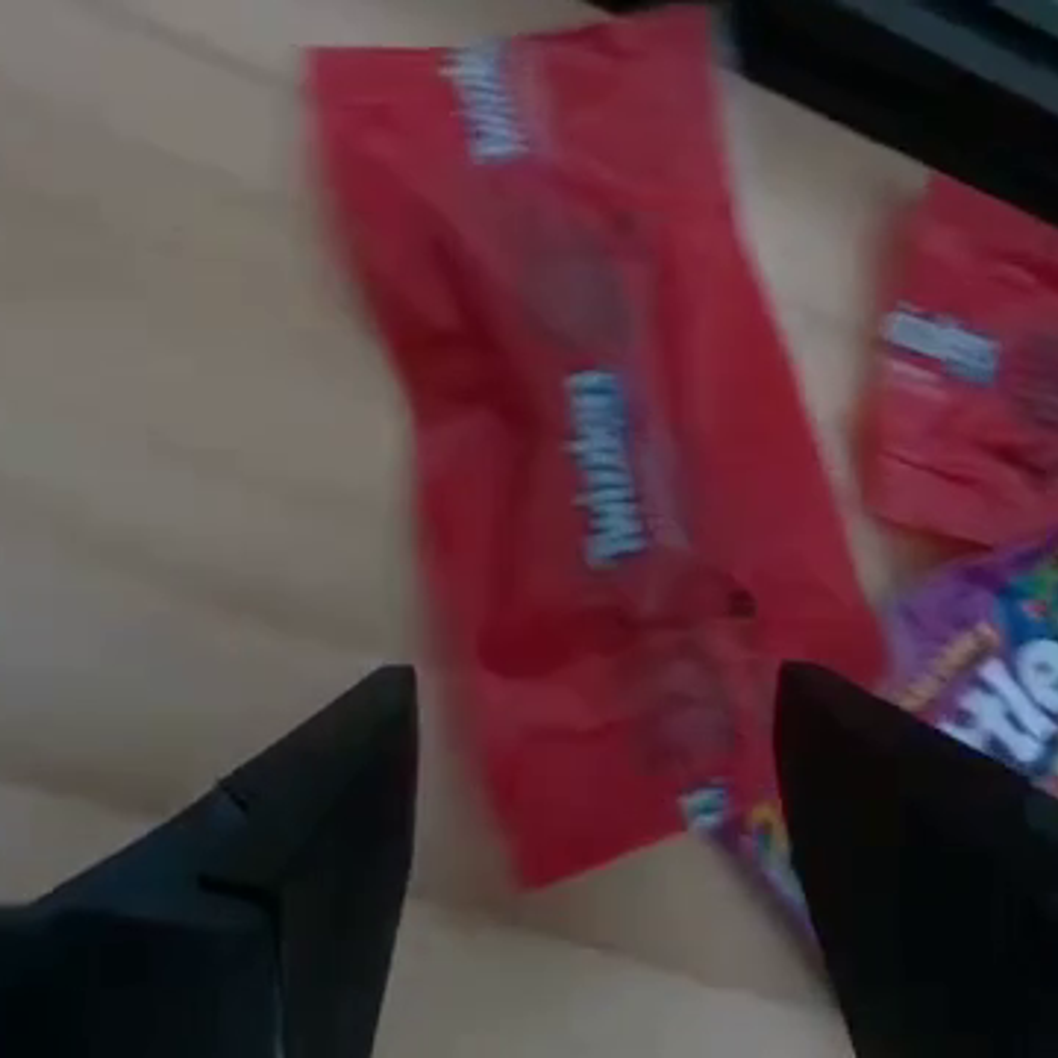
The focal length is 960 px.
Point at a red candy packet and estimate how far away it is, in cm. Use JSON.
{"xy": [630, 527], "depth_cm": 12.6}
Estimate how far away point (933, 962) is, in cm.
7.1
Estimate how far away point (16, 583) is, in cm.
11.4
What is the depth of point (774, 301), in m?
0.14
